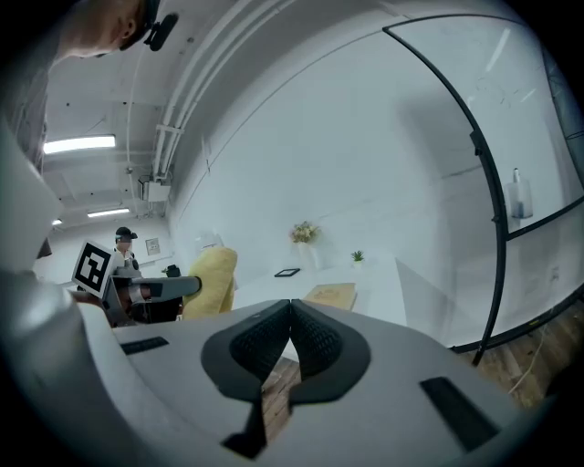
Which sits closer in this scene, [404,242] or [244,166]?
[404,242]

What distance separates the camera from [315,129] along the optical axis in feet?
2.435

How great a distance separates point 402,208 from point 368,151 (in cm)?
33.7

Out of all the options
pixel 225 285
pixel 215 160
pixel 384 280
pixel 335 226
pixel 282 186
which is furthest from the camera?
pixel 215 160

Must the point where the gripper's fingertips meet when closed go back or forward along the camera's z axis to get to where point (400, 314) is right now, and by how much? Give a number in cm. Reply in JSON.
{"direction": "forward", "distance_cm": 15.3}

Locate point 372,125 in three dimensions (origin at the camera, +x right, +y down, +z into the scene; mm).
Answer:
(431, -559, 558)

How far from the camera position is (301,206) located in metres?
0.880

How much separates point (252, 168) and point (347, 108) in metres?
0.836

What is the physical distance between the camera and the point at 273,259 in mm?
1097

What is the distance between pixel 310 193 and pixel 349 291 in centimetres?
61.1

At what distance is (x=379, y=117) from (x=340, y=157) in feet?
1.023

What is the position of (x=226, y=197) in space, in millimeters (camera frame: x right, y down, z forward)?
(-691, -364, 1386)

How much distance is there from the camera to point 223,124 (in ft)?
4.292

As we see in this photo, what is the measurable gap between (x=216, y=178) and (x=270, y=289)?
56.64 inches

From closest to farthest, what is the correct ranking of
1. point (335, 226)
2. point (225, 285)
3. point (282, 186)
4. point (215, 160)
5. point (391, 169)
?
point (225, 285), point (391, 169), point (335, 226), point (282, 186), point (215, 160)

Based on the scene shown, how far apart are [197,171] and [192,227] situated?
100.4 cm

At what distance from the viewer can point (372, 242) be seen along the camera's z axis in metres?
0.662

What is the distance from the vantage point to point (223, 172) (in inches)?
54.39

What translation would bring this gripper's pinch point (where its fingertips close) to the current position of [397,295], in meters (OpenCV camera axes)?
(0.330, 0.141, 0.230)

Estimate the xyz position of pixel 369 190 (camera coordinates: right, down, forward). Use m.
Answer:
(0.401, -0.211, 0.638)

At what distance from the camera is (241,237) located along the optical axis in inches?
51.81

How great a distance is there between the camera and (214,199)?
61.03 inches

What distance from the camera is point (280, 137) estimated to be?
0.894m

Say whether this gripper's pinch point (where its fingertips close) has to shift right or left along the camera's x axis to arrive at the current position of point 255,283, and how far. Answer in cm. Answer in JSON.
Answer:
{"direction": "left", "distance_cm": 24.4}

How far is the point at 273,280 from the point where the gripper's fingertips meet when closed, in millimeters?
849

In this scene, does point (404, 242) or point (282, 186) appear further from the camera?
point (282, 186)

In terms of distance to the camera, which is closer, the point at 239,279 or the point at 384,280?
the point at 384,280
